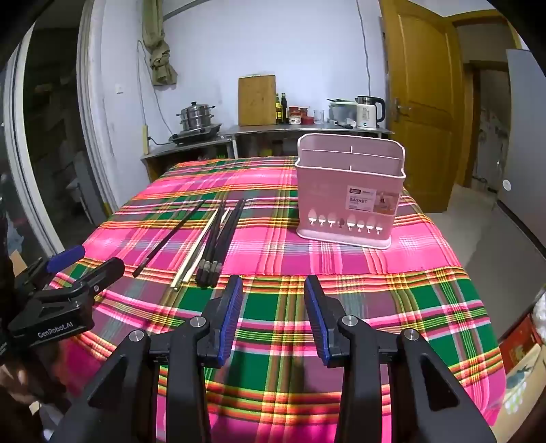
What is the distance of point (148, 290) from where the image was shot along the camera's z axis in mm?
242

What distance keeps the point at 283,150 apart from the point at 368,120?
720 mm

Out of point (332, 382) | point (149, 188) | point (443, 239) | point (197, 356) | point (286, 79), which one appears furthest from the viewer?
point (286, 79)

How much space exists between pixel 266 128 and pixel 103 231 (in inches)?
48.07

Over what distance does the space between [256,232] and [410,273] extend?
234 millimetres

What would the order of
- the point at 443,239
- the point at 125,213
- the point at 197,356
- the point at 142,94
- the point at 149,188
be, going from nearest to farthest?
the point at 197,356 < the point at 443,239 < the point at 125,213 < the point at 149,188 < the point at 142,94

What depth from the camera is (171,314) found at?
210mm

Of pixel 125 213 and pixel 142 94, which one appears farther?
pixel 142 94

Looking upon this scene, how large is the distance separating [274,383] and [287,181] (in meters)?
0.425

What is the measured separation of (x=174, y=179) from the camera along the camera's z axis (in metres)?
0.620

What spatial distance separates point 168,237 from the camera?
0.344 m

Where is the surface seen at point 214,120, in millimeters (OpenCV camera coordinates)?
(-490, -942, 1609)

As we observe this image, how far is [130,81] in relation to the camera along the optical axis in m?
0.988

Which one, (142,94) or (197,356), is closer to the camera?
(197,356)

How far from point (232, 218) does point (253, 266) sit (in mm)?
131

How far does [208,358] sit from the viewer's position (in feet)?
0.201

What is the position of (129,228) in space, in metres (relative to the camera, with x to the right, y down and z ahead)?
(-0.308, -0.001, 0.384)

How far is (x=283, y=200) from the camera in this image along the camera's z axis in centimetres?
41.6

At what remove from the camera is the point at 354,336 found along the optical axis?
64 mm

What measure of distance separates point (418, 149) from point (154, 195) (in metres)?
1.754

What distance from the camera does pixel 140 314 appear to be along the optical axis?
0.207 meters

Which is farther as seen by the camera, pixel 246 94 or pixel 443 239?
pixel 246 94

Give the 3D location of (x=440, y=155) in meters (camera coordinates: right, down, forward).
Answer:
(1.432, -0.623, 1.274)
